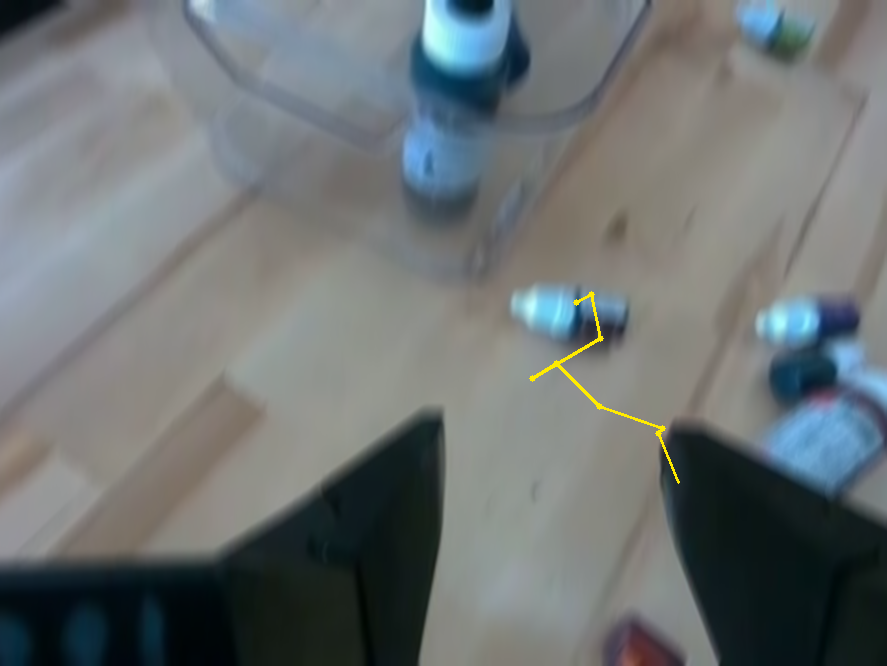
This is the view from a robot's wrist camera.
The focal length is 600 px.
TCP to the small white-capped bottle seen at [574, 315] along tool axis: 14.1 cm.
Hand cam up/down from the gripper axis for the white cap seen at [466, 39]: Up.
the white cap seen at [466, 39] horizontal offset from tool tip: Left 2.3 cm.
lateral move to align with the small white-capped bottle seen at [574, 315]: Right 1.7 cm.
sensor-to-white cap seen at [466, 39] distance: 19.0 cm.
